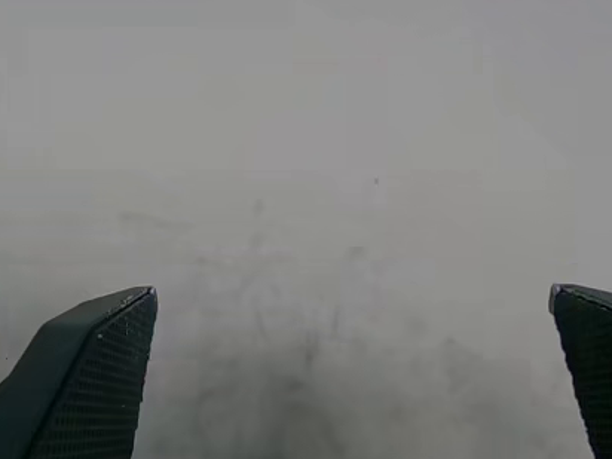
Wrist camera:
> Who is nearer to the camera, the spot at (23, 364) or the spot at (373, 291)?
The spot at (23, 364).
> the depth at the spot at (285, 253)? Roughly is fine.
193 millimeters.
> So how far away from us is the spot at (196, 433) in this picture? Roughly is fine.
145 millimeters.
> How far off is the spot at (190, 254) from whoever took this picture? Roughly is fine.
190 millimeters.
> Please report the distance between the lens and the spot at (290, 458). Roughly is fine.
141 millimeters.
